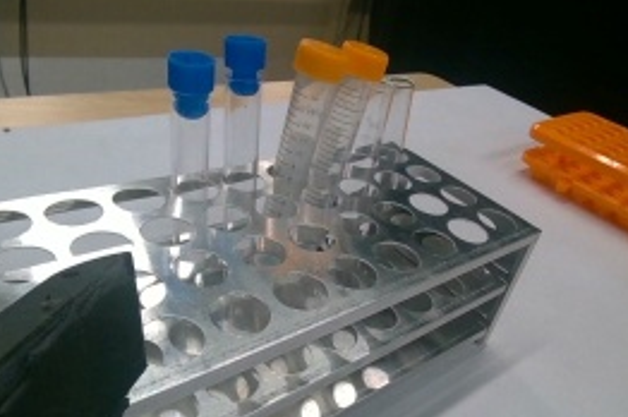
[request] Let me know the length of the blue cap located at column 188, row 63. Tell me briefly.
[reply] Around 2.2 centimetres long.
[request] Give me the width of the blue cap located at column 188, row 63, please. Tell me briefly.
[reply] That'd be about 1.4 centimetres.
